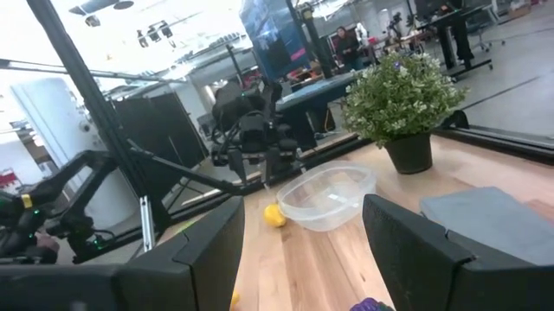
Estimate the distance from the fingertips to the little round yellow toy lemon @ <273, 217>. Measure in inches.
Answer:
approx 16.8 inches
